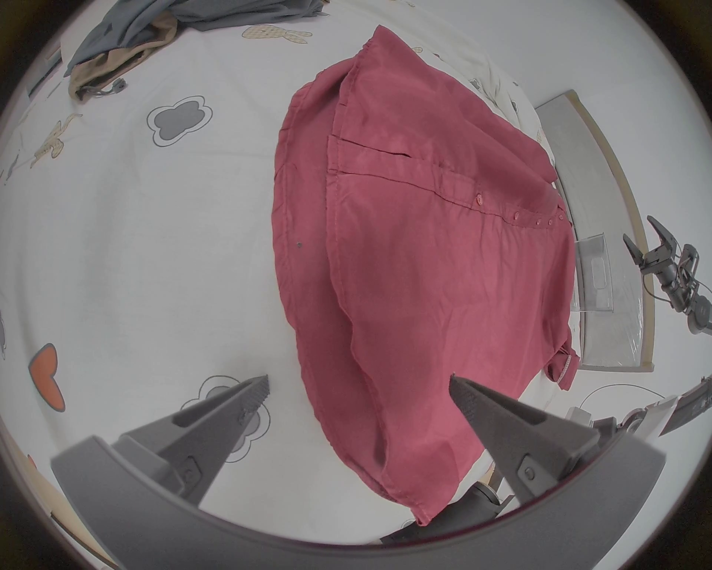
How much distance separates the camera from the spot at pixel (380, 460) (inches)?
4.2 in
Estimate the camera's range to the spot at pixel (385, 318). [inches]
4.6 in
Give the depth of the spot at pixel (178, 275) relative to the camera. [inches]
2.9 in
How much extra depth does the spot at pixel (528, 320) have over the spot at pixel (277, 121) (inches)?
4.0 in
